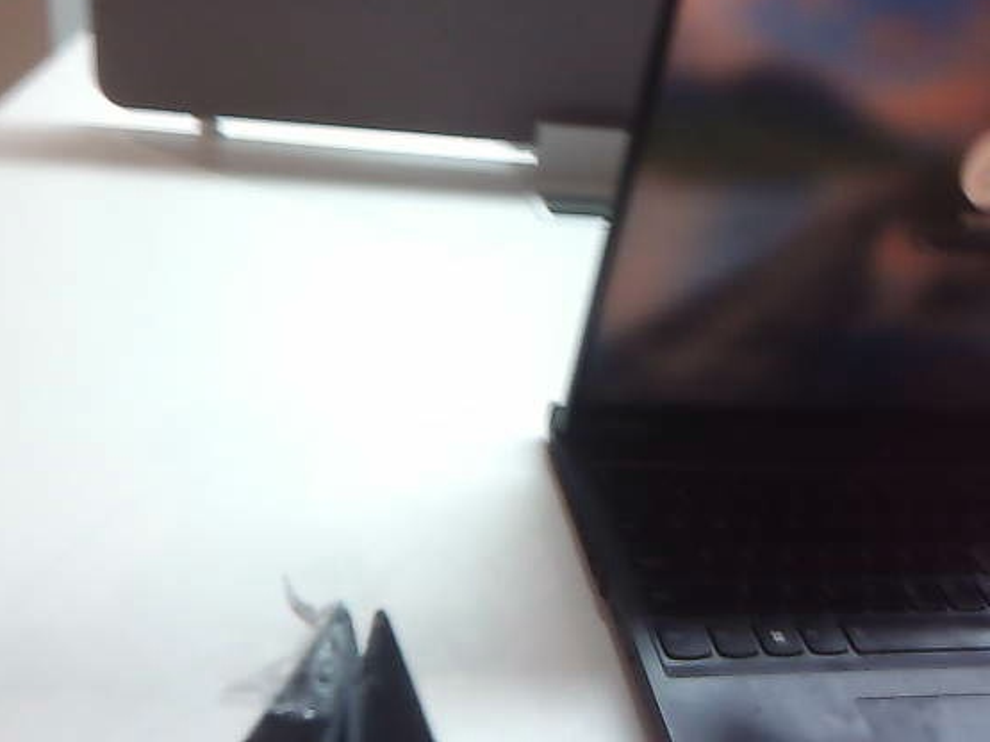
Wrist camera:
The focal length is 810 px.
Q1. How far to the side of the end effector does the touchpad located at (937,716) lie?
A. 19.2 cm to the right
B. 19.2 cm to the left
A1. A

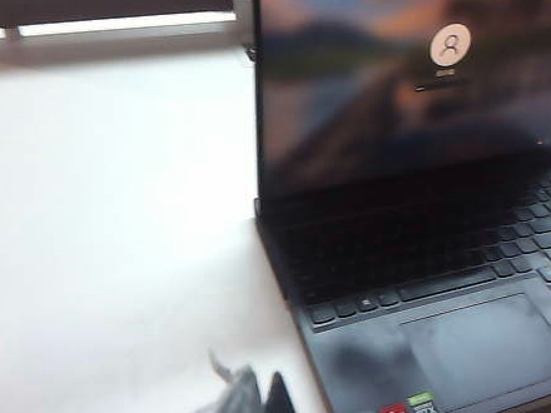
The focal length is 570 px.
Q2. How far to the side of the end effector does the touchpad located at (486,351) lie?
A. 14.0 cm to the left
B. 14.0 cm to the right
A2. B

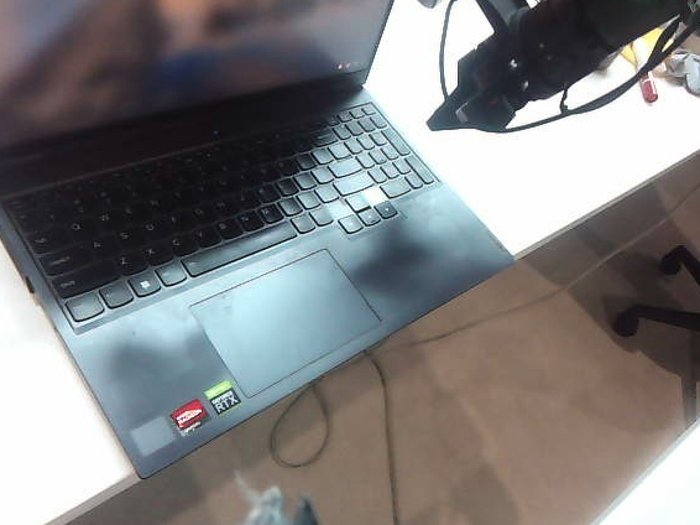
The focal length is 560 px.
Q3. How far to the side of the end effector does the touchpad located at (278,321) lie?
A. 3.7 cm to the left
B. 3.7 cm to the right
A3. A

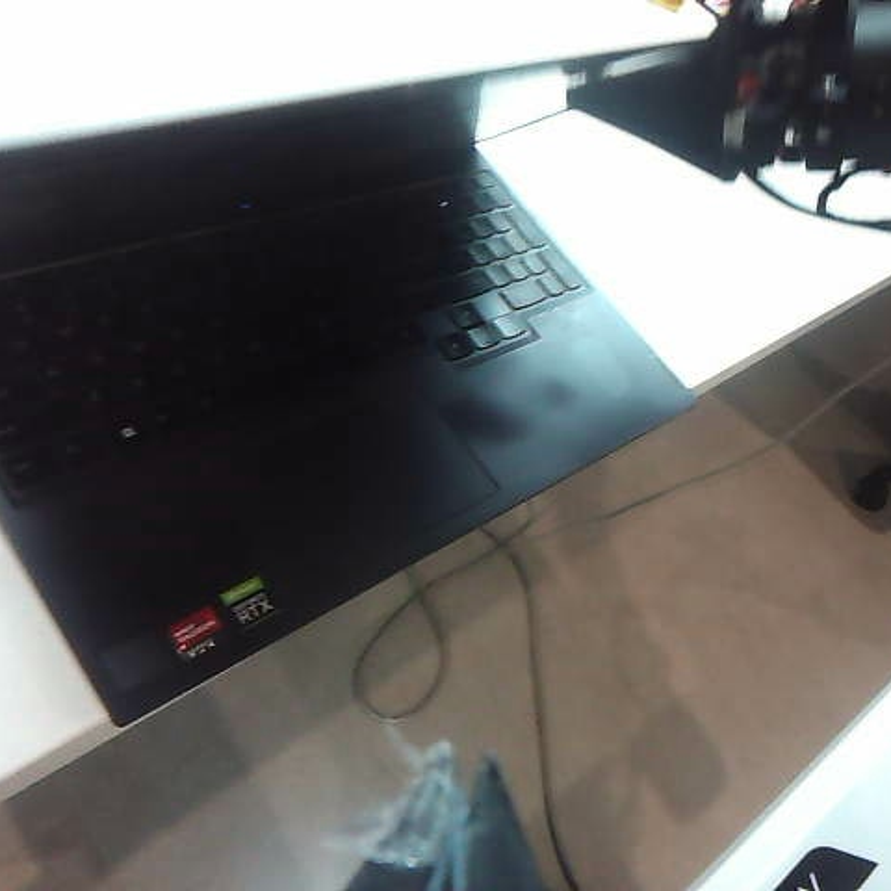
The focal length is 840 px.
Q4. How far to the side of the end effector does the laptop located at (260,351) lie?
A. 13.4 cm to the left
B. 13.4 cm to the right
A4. A

